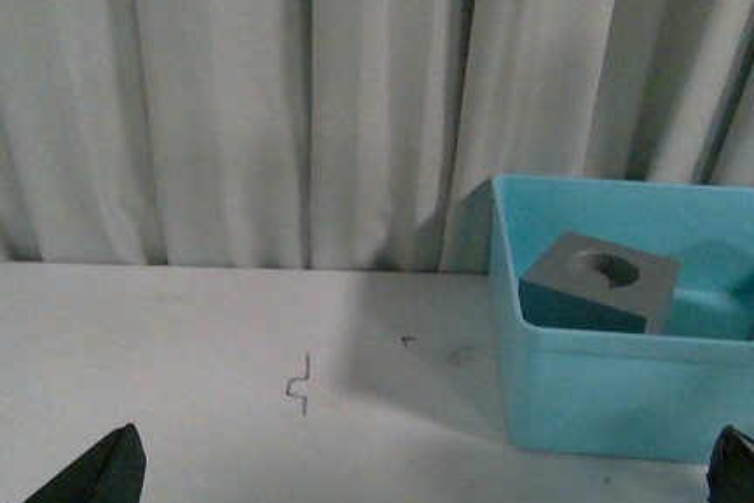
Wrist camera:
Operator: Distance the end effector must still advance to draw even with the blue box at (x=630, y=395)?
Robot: 0.256 m
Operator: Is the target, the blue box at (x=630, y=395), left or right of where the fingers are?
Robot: right
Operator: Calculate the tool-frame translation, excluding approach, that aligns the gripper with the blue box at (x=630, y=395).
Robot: 0.163 m right, 0.199 m down
